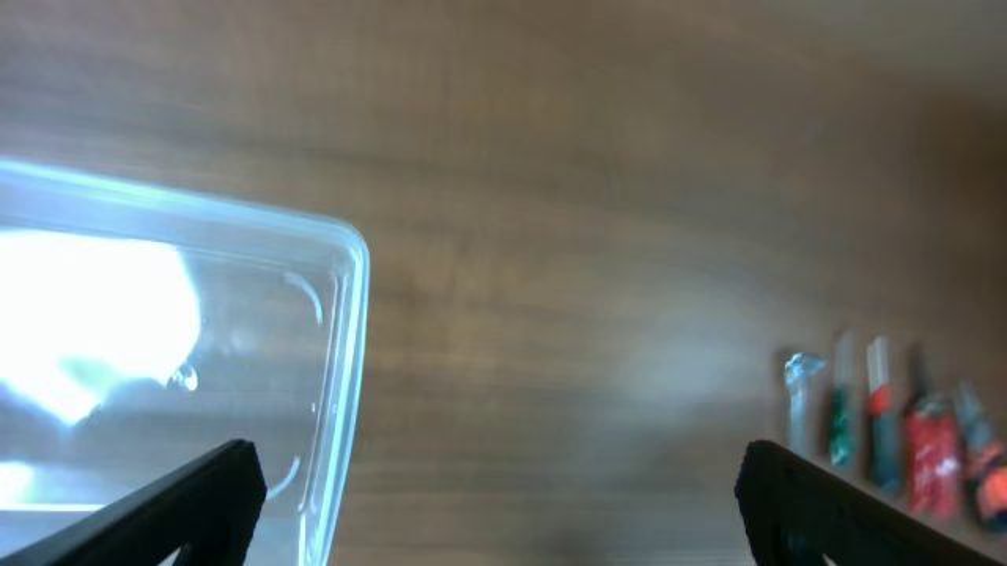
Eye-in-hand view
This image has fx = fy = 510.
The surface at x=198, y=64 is 0.0 centimetres above the work surface.
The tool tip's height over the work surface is 27.7 centimetres.
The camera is 37.1 centimetres above the work surface.
